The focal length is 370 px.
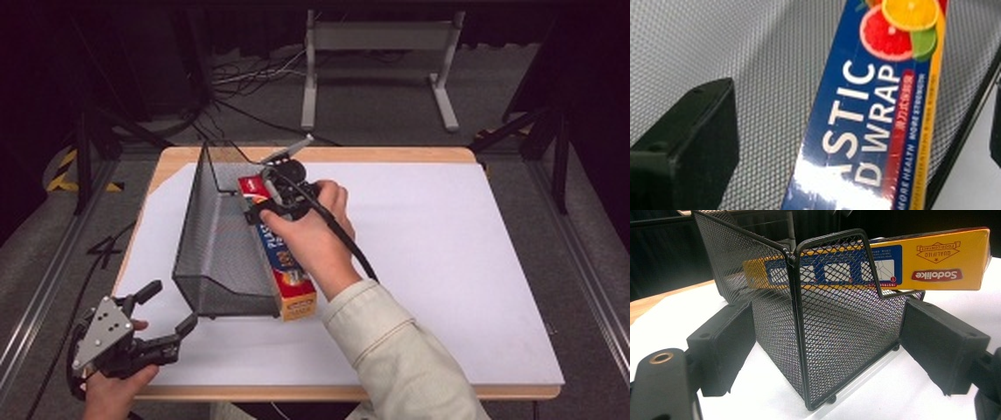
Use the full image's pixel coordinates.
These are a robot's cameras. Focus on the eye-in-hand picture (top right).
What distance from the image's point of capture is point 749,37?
29.5 centimetres

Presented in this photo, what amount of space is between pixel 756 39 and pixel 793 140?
0.088 metres

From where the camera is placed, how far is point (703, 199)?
0.077 meters

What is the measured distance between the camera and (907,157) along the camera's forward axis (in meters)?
0.144

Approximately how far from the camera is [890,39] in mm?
165

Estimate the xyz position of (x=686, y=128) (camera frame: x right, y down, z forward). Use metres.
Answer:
(-0.025, 0.004, 0.072)

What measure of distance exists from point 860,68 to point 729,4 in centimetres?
16.5

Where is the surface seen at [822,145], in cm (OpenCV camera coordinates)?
(0.3, 1.6, 14.7)

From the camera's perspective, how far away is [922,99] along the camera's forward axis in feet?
0.502

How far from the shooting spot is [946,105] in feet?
0.811

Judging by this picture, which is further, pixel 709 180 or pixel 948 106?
pixel 948 106

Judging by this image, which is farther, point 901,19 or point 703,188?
point 901,19

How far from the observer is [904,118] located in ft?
0.491

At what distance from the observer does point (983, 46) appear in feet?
0.826

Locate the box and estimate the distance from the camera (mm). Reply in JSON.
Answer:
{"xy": [874, 79], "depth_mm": 157}

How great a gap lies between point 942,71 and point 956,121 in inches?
1.43

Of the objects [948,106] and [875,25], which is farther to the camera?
[948,106]

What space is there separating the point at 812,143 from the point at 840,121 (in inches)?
0.58
